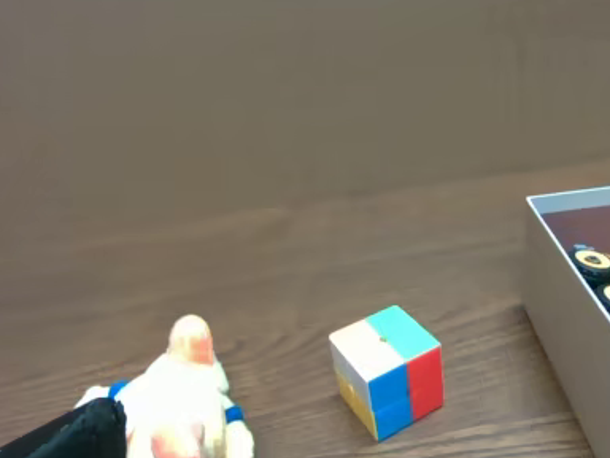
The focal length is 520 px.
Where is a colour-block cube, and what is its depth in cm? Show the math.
Location: (386, 352)
Endpoints: (365, 320), (415, 419)
Span in pixels = √((415 - 365)² + (419 - 320)²) = 111 px
Physical span ≈ 6.5 cm
Depth = focal length × physical span / span in pixels = 520 × 6.5 / 111 = 30.5 cm
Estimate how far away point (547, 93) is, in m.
0.59
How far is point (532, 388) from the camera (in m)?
0.32
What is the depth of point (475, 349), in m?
0.36
